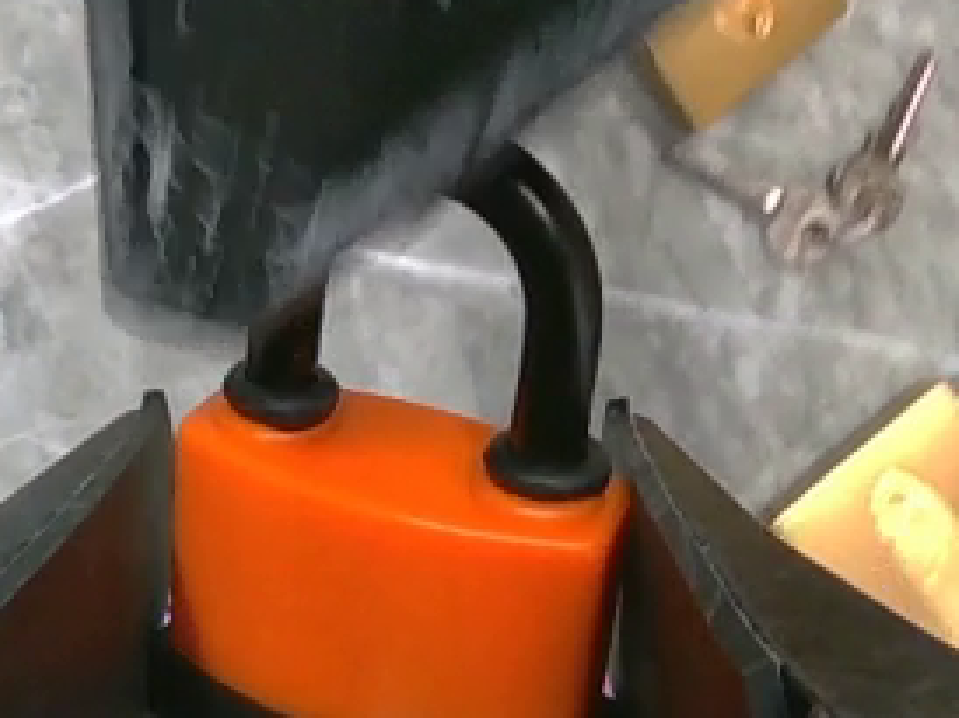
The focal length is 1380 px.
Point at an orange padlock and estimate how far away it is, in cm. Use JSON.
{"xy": [379, 702], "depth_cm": 12.2}
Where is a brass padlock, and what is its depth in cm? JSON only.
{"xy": [915, 513], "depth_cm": 29.9}
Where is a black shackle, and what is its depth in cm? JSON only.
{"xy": [551, 457], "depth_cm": 12.1}
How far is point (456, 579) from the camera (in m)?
0.12
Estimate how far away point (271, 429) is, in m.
0.13
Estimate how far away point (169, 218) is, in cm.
10.1
